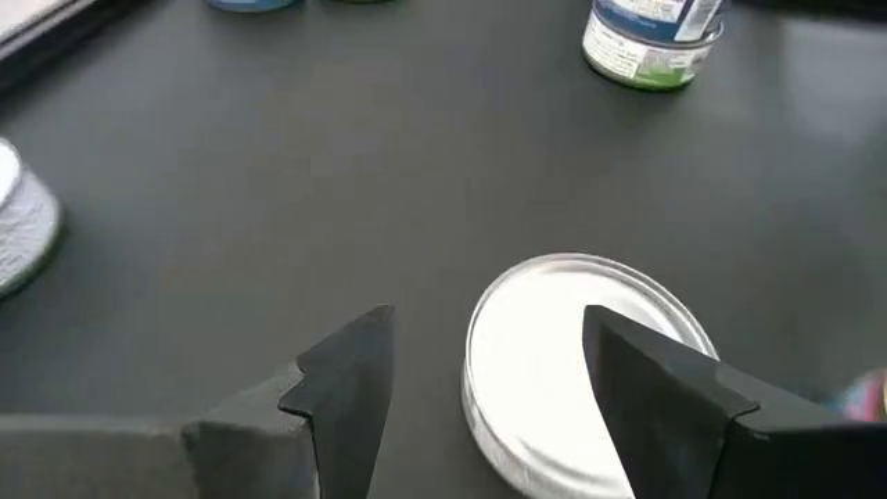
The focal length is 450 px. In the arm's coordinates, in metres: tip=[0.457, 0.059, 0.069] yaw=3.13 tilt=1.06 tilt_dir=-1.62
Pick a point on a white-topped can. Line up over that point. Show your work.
White-topped can: at (537, 424)
Going straight down, the gripper lands at: (473, 390)
Error right in the picture ~ 0.018 m
Error up in the picture ~ -0.010 m
Picture right, in the arm's axes = (cos(yaw), sin(yaw)) = (cos(3.13), sin(3.13)) = (-1.000, 0.012)
Picture up, in the arm's axes = (-sin(yaw), cos(yaw)) = (-0.012, -1.000)
Move = error right * picture right + error up * picture up = 0.018 * (-1.000, 0.012) + (-0.010) * (-0.012, -1.000) = (-0.018, 0.010) m
Target = tip + move = (0.457, 0.059) + (-0.018, 0.010) = (0.439, 0.069) m
Distance to move = sqrt((-0.018)**2 + 0.010**2) = 0.021 m
Lined up before the move (within 0.02 m)? 0.021 >= 0.02, so no
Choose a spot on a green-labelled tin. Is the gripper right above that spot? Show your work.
Green-labelled tin: at (647, 64)
Going straight down, the gripper lands at: (473, 390)
Error right in the picture ~ 0.123 m
Error up in the picture ~ 0.224 m
Picture right, in the arm's axes = (cos(yaw), sin(yaw)) = (cos(3.13), sin(3.13)) = (-1.000, 0.012)
Picture up, in the arm's axes = (-sin(yaw), cos(yaw)) = (-0.012, -1.000)
Move = error right * picture right + error up * picture up = 0.123 * (-1.000, 0.012) + 0.224 * (-0.012, -1.000) = (-0.126, -0.223) m
Target = tip + move = (0.457, 0.059) + (-0.126, -0.223) = (0.331, -0.164) m
Distance to move = sqrt((-0.126)**2 + (-0.223)**2) = 0.256 m
Lined up (within 0.02 m)? 0.256 >= 0.02, so no
